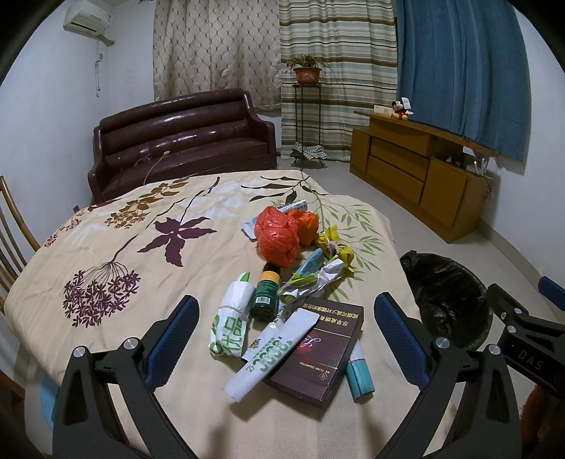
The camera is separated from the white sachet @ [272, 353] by 14 centimetres.
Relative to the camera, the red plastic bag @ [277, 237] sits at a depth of 23 centimetres.
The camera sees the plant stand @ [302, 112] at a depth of 210 centimetres.
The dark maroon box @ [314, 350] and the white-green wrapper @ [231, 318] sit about 7 centimetres from each other.
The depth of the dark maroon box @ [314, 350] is 15 centimetres.
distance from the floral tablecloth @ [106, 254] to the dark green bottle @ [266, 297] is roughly 30 centimetres
